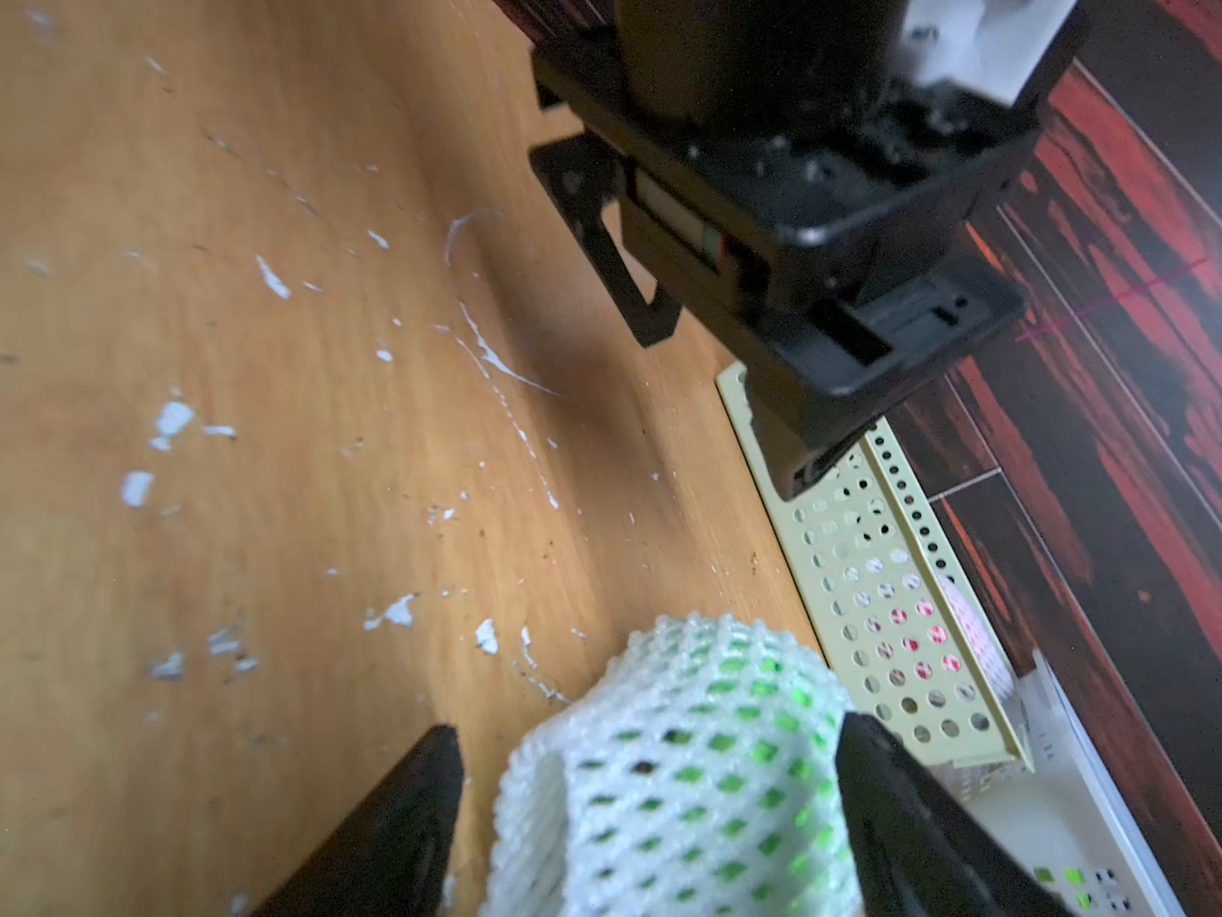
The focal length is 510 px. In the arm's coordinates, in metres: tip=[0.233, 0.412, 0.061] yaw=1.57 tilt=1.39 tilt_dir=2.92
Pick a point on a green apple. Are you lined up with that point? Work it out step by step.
Green apple: at (725, 786)
Going straight down, the gripper lands at: (599, 760)
Gap right in the image ≈ 0.019 m
Gap up in the image ≈ -0.002 m
Image right, in the arm's axes = (cos(yaw), sin(yaw)) = (cos(1.57), sin(1.57)) = (0.001, 1.000)
Image up, in the arm's axes = (-sin(yaw), cos(yaw)) = (-1.000, 0.001)
Move = gap right × image right + gap up × image up = 0.019 × (0.001, 1.000) + (-0.002) × (-1.000, 0.001) = (0.002, 0.019) m
Target = tip + move = (0.233, 0.412) + (0.002, 0.019) = (0.235, 0.431) m
Length of the move = √(0.002² + 0.019²) = 0.019 m
Lined up (within 0.02 m)? 0.019 < 0.02, so yes
